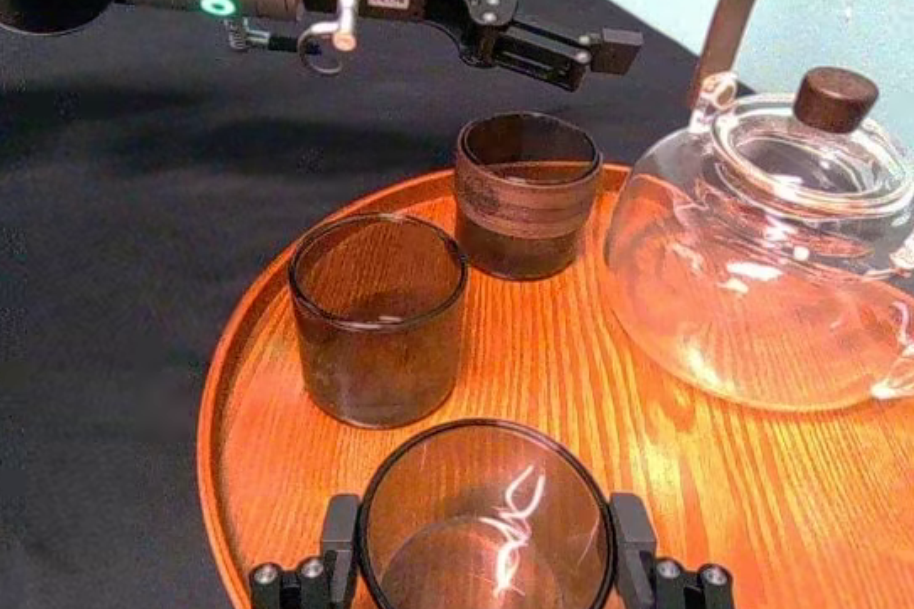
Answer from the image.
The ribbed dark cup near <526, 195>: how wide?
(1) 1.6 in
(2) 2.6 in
(2) 2.6 in
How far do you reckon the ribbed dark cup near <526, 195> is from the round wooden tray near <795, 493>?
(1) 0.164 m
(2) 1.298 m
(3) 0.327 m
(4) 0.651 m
(1) 0.164 m
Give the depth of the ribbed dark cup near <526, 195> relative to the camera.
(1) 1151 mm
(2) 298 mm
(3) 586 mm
(2) 298 mm
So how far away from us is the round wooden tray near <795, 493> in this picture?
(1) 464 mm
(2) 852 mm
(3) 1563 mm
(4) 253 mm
(4) 253 mm
